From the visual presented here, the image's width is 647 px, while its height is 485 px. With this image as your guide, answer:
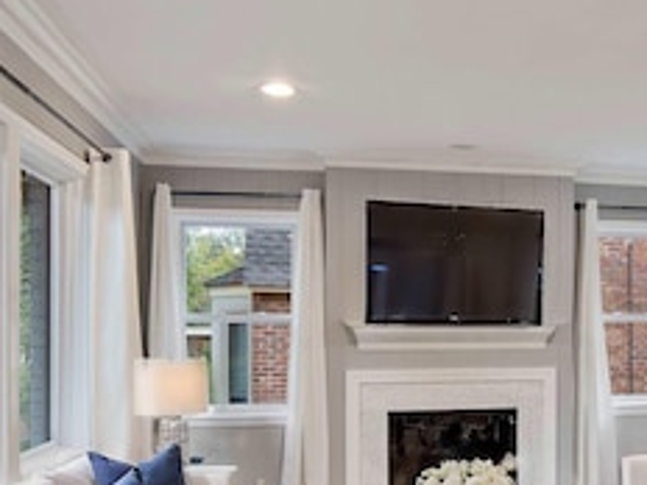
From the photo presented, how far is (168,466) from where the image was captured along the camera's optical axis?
3.79 m

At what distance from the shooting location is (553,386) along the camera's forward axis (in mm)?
5654

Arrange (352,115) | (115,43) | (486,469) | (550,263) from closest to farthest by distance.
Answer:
(486,469) < (115,43) < (352,115) < (550,263)

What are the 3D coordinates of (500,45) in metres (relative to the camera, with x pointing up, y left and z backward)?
(0.84, -0.78, -3.55)

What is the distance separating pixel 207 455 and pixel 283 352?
2.91 feet

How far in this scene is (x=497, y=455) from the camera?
5.72 metres

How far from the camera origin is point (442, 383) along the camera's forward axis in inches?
222

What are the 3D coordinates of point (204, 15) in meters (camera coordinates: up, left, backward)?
(0.86, 0.41, -3.52)

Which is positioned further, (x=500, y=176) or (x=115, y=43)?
(x=500, y=176)

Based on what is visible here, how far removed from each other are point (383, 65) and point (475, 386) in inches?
104

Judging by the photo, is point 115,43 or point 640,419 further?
point 640,419

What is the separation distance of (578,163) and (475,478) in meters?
3.46

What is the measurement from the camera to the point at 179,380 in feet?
15.1

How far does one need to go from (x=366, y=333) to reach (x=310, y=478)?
108 cm

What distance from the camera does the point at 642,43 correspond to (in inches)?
132

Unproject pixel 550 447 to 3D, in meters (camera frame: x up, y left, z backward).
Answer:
(-1.49, -1.64, -5.57)

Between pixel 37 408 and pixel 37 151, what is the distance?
135cm

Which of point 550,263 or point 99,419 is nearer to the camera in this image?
point 99,419

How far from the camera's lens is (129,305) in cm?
489

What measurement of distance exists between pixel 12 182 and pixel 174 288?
230 centimetres

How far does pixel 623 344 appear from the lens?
6.04m

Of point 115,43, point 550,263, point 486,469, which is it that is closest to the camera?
point 486,469

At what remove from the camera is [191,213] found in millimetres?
6064
